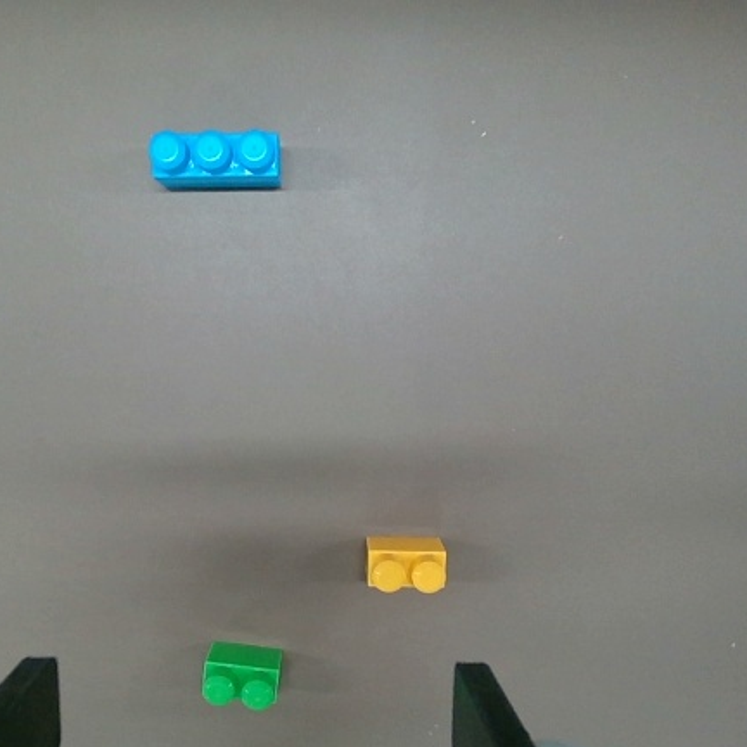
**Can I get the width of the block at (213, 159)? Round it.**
Maybe 4 cm.

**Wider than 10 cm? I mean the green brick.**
No.

